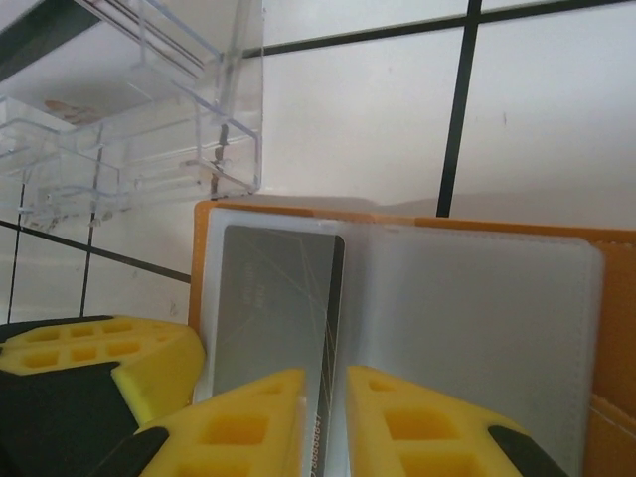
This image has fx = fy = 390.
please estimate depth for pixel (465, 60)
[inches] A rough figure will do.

5

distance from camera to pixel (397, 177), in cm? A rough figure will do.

13

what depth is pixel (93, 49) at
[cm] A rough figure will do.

13

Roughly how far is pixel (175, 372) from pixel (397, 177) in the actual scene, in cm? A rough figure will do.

10

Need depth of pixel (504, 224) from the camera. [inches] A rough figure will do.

4

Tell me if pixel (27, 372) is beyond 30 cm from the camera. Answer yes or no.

no

